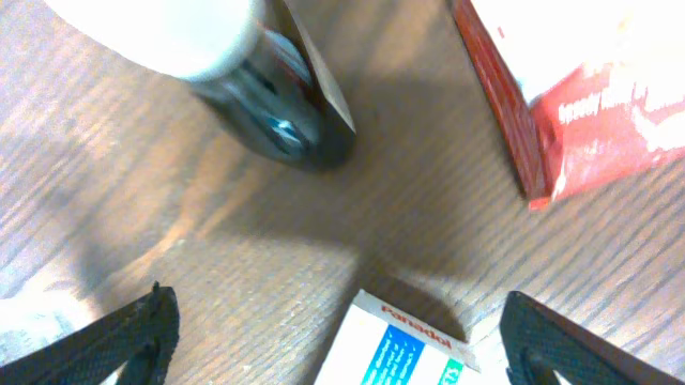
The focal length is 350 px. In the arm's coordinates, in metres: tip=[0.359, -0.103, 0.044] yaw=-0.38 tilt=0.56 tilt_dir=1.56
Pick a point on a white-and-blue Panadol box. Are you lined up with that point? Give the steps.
White-and-blue Panadol box: at (412, 351)
Going straight down, the gripper lands at: (363, 289)
Error right in the image ≈ 0.019 m
Error up in the image ≈ -0.018 m
Image right, in the arm's axes = (cos(yaw), sin(yaw)) = (cos(-0.38), sin(-0.38)) = (0.929, -0.371)
Image up, in the arm's axes = (-sin(yaw), cos(yaw)) = (0.371, 0.929)
Move = error right × image right + error up × image up = 0.019 × (0.929, -0.371) + (-0.018) × (0.371, 0.929) = (0.011, -0.024) m
Target = tip + move = (0.359, -0.103) + (0.011, -0.024) = (0.370, -0.127) m
Distance to move = √(0.011² + (-0.024)²) = 0.026 m
Lined up (within 0.02 m)? 0.026 ≥ 0.02, so no
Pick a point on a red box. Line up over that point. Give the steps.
Red box: at (557, 96)
Going straight down, the gripper lands at: (363, 289)
Error right in the image ≈ 0.065 m
Error up in the image ≈ 0.066 m
Image right, in the arm's axes = (cos(yaw), sin(yaw)) = (cos(-0.38), sin(-0.38)) = (0.929, -0.371)
Image up, in the arm's axes = (-sin(yaw), cos(yaw)) = (0.371, 0.929)
Move = error right × image right + error up × image up = 0.065 × (0.929, -0.371) + 0.066 × (0.371, 0.929) = (0.085, 0.037) m
Target = tip + move = (0.359, -0.103) + (0.085, 0.037) = (0.444, -0.066) m
Distance to move = √(0.085² + 0.037²) = 0.093 m
Lined up to begin with (within 0.02 m)? 0.093 ≥ 0.02, so no
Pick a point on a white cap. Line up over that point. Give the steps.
White cap: at (176, 30)
Going straight down, the gripper lands at: (363, 289)
Error right in the image ≈ -0.016 m
Error up in the image ≈ 0.056 m
Image right, in the arm's axes = (cos(yaw), sin(yaw)) = (cos(-0.38), sin(-0.38)) = (0.929, -0.371)
Image up, in the arm's axes = (-sin(yaw), cos(yaw)) = (0.371, 0.929)
Move = error right × image right + error up × image up = -0.016 × (0.929, -0.371) + 0.056 × (0.371, 0.929) = (0.006, 0.058) m
Target = tip + move = (0.359, -0.103) + (0.006, 0.058) = (0.365, -0.045) m
Distance to move = √(0.006² + 0.058²) = 0.058 m
Lined up to begin with (within 0.02 m)? 0.058 ≥ 0.02, so no
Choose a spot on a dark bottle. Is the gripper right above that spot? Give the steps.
Dark bottle: at (280, 107)
Going straight down, the gripper lands at: (363, 289)
Error right in the image ≈ -0.011 m
Error up in the image ≈ 0.055 m
Image right, in the arm's axes = (cos(yaw), sin(yaw)) = (cos(-0.38), sin(-0.38)) = (0.929, -0.371)
Image up, in the arm's axes = (-sin(yaw), cos(yaw)) = (0.371, 0.929)
Move = error right × image right + error up × image up = -0.011 × (0.929, -0.371) + 0.055 × (0.371, 0.929) = (0.010, 0.055) m
Target = tip + move = (0.359, -0.103) + (0.010, 0.055) = (0.369, -0.048) m
Distance to move = √(0.010² + 0.055²) = 0.056 m
Lined up (within 0.02 m)? 0.056 ≥ 0.02, so no
